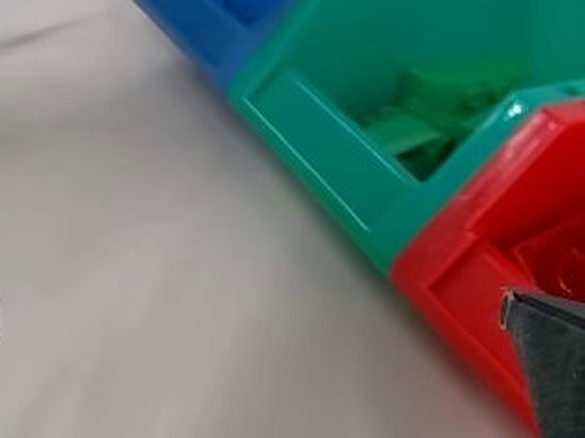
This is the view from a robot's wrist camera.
What is the distance between the camera and the spot at pixel (574, 352) in cm? Just the number.
8.9

Estimate how far from the lens the spot at pixel (277, 132) is. Report lengths in cm. Just the number.
28.1

Judging by depth only, is the spot at pixel (241, 420) nearer to the viewer than the spot at pixel (578, 57)?
Yes.

When you look at this photo, can you tell me which of the two, the spot at pixel (14, 412) or the spot at pixel (44, 162), is positioned farther away from the camera that took it?
spot at pixel (44, 162)

I'd like the distance from the camera to the spot at pixel (444, 147). Report lengths in cm. Just the number.
28.3

distance the spot at pixel (44, 162) and the spot at pixel (578, 57)
Report lengths in cm. Just the number.
24.2

Distance of the spot at pixel (14, 412) relative to the spot at pixel (241, 420) in cm? Just the number.
6.4

